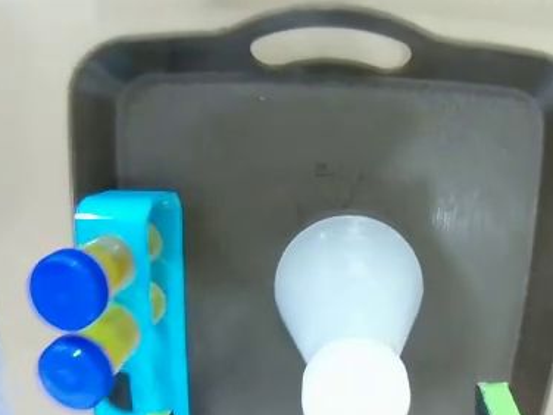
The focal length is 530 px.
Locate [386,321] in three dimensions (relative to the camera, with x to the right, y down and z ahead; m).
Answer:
(0.043, 0.045, 0.205)

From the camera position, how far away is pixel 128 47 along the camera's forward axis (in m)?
0.279

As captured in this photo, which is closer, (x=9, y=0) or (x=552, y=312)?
(x=552, y=312)

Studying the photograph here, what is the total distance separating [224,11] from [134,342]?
189 millimetres

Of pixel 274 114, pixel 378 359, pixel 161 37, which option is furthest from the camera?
pixel 274 114

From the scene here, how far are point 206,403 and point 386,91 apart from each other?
226mm

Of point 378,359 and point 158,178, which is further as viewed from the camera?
point 158,178

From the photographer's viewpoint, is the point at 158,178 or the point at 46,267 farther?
the point at 158,178

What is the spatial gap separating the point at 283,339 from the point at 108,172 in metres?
0.146

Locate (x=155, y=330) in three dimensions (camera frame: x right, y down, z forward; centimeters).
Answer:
(-6.6, 6.6, 28.1)

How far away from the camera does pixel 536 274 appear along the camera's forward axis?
291 mm

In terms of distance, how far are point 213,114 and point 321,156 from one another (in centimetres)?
6.5

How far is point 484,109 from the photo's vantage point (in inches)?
11.17

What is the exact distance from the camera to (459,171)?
0.291 metres

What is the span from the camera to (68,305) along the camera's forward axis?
20.7 centimetres

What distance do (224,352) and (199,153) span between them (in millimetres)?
124

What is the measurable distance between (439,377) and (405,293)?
9.7 cm

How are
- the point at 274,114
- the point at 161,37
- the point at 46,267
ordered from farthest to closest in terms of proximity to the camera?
the point at 274,114 → the point at 161,37 → the point at 46,267

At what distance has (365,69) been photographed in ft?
0.937

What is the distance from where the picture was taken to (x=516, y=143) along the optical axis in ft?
0.934

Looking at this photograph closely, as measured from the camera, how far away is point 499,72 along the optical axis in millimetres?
270

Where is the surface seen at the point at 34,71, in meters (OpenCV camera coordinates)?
(-0.153, -0.090, 0.311)

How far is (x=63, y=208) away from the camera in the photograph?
12.79 inches
